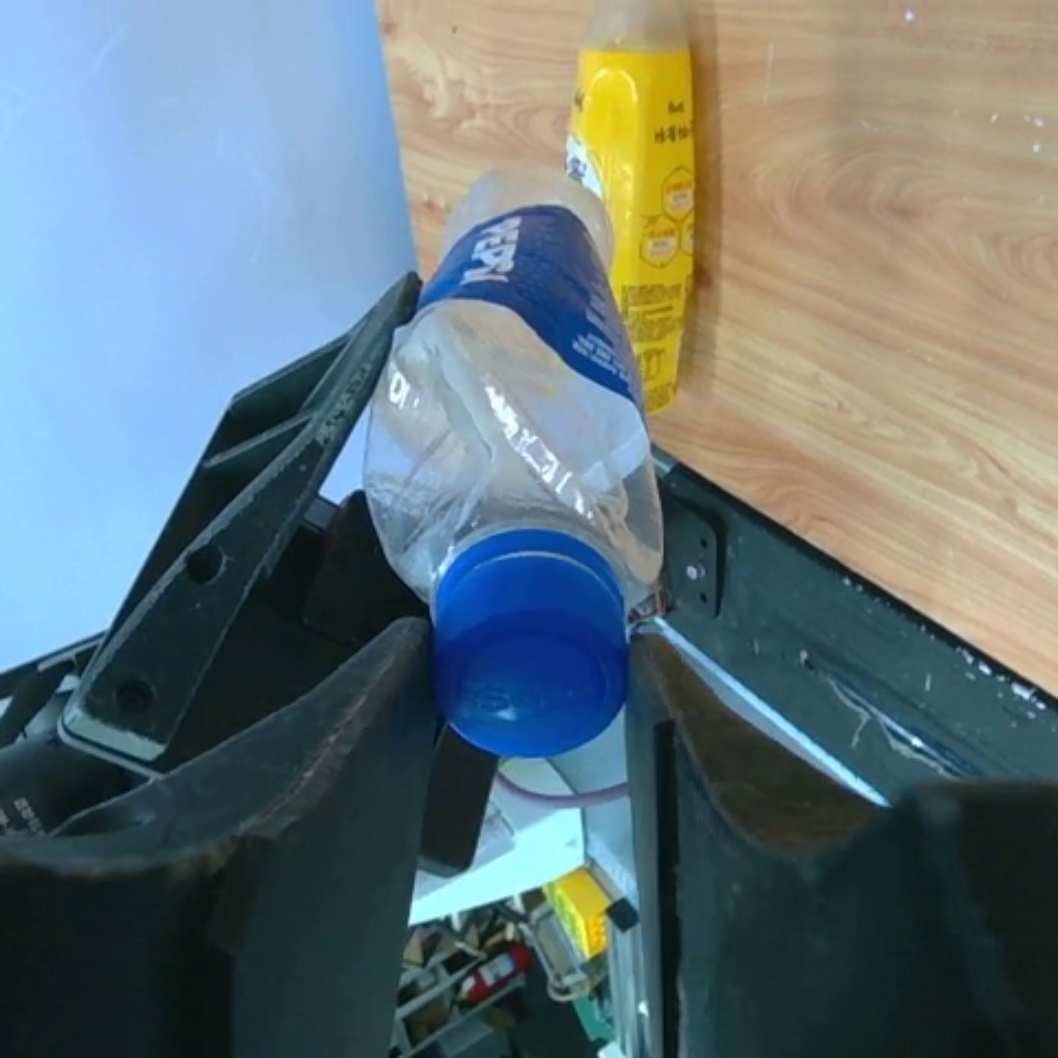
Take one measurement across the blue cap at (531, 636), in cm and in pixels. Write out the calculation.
True size ≈ 3.5 cm
Edge pixels: (531, 532), (531, 757)
Apparent size = 757 - 532 = 225 px
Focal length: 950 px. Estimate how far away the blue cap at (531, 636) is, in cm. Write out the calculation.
Depth = focal length * true size / apparent size = 950 * 3.5 / 225 = 14.8 cm
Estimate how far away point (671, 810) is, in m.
0.102
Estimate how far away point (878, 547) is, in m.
0.431
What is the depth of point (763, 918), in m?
0.061
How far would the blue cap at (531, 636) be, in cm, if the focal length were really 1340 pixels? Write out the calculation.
Depth = focal length * true size / apparent size = 1340 * 3.5 / 225 = 20.8 cm
